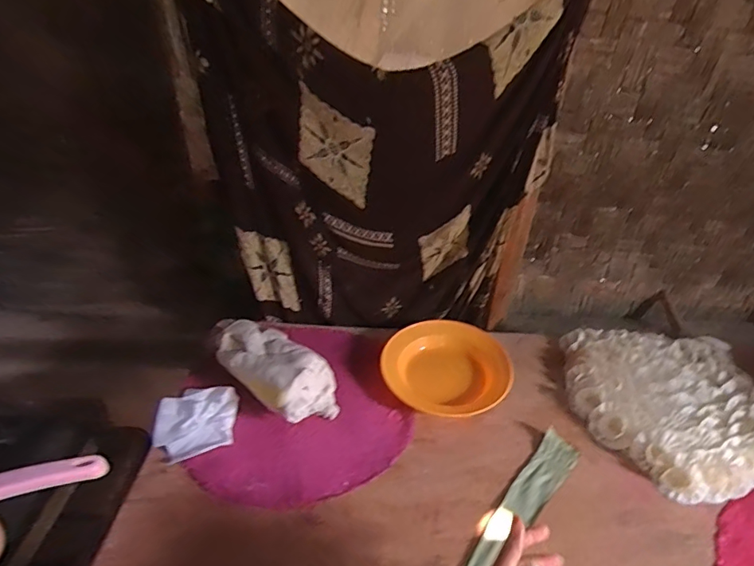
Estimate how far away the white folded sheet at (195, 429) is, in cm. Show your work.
Endpoints: (153, 424), (234, 424)
Actual span ≈ 11.6 cm
Span in the image = 234 - 153 = 81 px
Focal length ≈ 470 px
Distance from the camera = focal length × actual span / span in the image = 470 × 11.6 / 81 = 67.3 cm
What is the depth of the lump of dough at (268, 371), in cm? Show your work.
Endpoints: (214, 332), (339, 410)
Actual span ≈ 23.0 cm
Span in the image = √((339 - 214)² + (410 - 332)²) = 147 px
Distance from the camera = focal length × actual span / span in the image = 470 × 23.0 / 147 = 73.5 cm
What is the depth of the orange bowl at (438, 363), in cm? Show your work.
Endpoints: (380, 369), (513, 369)
Actual span ≈ 24.0 cm
Span in the image = 513 - 380 = 133 px
Distance from the camera = focal length × actual span / span in the image = 470 × 24.0 / 133 = 84.8 cm
